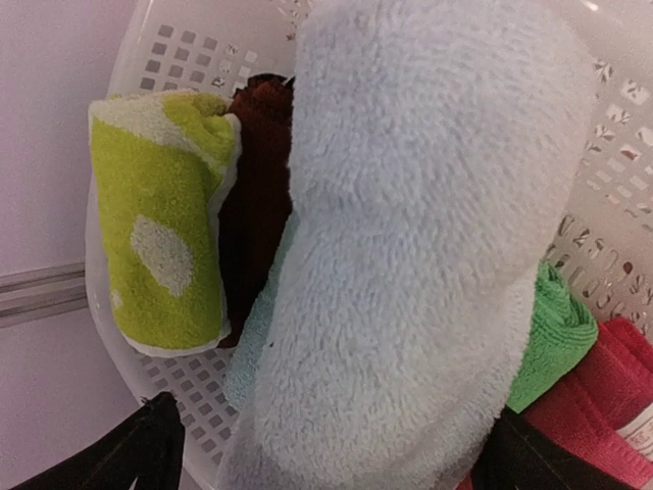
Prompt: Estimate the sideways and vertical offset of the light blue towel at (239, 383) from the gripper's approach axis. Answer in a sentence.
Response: Move the gripper 48 mm left and 63 mm down.

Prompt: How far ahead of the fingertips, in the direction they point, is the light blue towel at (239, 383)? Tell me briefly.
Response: Around 66 mm to go.

